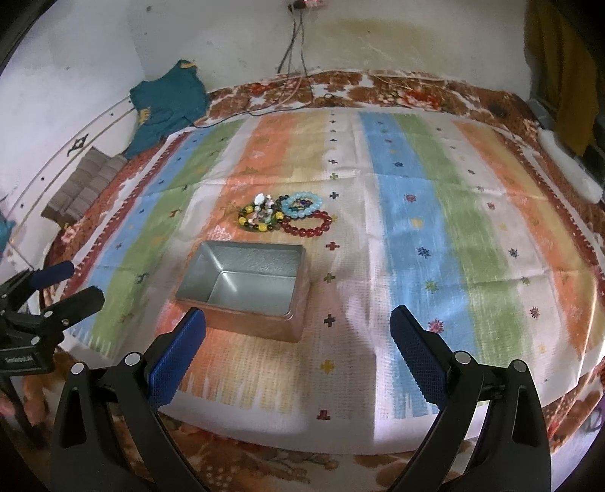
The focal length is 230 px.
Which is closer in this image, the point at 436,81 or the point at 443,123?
the point at 443,123

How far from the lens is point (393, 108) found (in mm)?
666

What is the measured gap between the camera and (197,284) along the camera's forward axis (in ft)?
0.91

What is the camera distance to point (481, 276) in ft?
0.88

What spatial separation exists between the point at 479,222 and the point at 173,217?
1.966 feet

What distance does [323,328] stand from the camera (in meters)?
0.26

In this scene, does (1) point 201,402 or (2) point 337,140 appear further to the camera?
(2) point 337,140

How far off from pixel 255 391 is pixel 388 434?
146 mm

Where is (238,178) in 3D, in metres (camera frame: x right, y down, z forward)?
(-0.140, -0.152, 0.485)

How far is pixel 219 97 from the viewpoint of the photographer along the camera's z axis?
0.89 metres

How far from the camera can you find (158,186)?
0.53 metres

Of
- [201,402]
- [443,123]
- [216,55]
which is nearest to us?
[201,402]

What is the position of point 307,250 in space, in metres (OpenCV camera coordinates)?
(0.009, 0.005, 0.343)

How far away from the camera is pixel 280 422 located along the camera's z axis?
18.5cm

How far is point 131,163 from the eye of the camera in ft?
2.26

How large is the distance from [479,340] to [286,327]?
9.60 inches

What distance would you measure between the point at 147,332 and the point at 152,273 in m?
0.11

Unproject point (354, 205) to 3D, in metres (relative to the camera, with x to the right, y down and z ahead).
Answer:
(0.089, -0.071, 0.385)

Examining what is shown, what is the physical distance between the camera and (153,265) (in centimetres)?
35.4

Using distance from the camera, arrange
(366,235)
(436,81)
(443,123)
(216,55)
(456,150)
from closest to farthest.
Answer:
(366,235) < (456,150) < (443,123) < (436,81) < (216,55)

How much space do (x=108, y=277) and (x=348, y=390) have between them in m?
0.47

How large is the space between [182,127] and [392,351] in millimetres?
1029

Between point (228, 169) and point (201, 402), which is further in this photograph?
point (228, 169)
